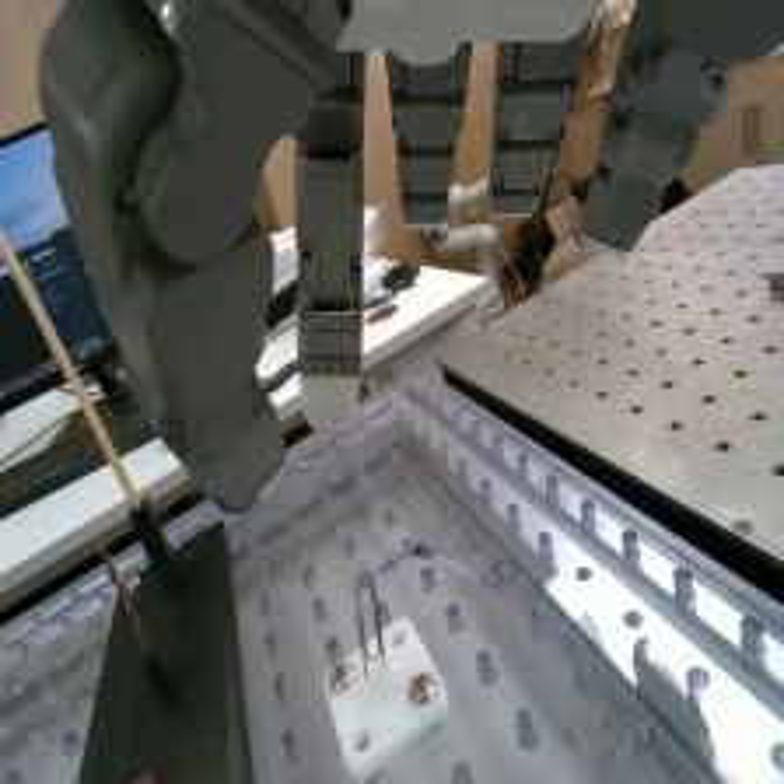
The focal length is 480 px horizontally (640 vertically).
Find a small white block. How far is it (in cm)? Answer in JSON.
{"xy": [386, 705], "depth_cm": 17.2}
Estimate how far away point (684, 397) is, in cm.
25.9
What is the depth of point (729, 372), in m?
0.260
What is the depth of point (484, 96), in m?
2.772
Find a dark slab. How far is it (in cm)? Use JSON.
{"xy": [173, 666], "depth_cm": 22.4}
